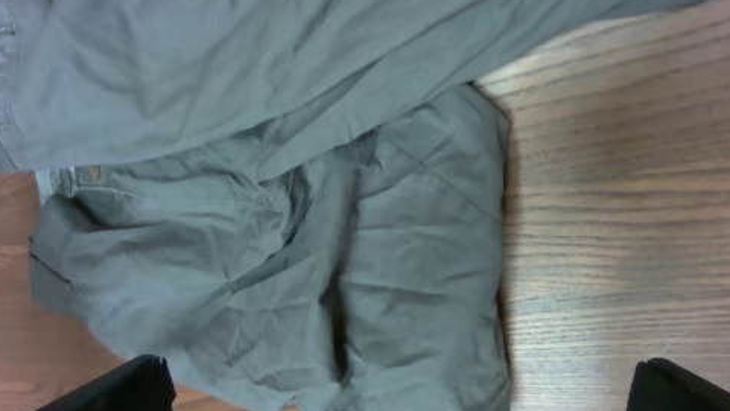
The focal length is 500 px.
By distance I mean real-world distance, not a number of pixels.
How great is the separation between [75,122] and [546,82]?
289mm

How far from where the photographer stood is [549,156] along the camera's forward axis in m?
0.28

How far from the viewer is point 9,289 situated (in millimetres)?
537

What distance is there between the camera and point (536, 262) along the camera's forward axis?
0.976 ft

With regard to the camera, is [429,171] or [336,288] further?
[336,288]

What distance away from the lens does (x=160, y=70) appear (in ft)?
1.00

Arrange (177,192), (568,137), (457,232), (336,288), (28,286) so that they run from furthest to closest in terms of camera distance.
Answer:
(28,286)
(177,192)
(336,288)
(457,232)
(568,137)

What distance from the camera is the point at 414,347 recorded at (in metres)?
0.30

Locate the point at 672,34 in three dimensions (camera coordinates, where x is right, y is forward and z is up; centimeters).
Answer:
(15.3, 23.2, 8.5)

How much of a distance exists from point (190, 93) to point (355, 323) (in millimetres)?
178

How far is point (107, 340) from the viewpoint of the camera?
470mm

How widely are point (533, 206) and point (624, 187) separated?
51 millimetres

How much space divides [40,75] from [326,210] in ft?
0.63

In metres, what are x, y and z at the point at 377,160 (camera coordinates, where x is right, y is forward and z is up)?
(0.009, 0.319, 0.029)

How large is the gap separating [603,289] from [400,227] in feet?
0.42

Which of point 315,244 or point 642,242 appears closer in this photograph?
point 642,242

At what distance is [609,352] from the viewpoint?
11.66 inches

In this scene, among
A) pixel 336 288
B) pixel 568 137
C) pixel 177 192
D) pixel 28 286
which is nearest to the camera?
pixel 568 137

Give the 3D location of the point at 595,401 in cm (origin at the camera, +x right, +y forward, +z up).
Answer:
(15.0, 31.0, -12.7)

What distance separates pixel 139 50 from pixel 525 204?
0.25 metres

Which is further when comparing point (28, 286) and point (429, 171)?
point (28, 286)

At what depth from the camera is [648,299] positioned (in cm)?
27.6

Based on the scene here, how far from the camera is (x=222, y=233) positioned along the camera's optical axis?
39.1cm
